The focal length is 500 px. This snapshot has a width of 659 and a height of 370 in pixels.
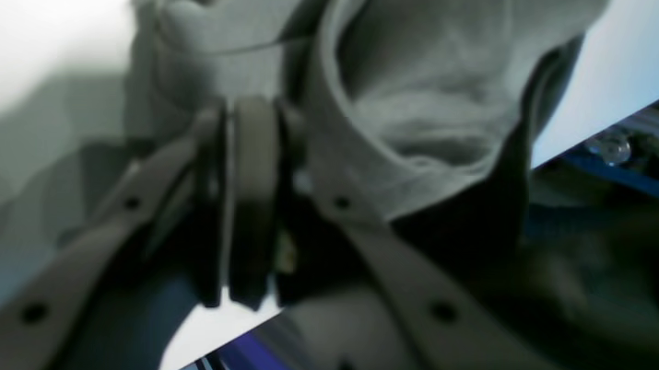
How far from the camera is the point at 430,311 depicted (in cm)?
7.1

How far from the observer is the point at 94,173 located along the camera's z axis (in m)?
0.162

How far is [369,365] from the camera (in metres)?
0.077

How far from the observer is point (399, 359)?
6.7cm

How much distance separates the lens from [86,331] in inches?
2.43

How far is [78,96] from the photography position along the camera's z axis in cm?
14.7

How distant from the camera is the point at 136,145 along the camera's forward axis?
16.9 cm

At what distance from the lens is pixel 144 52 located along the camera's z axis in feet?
0.512

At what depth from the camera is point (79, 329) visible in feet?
0.200
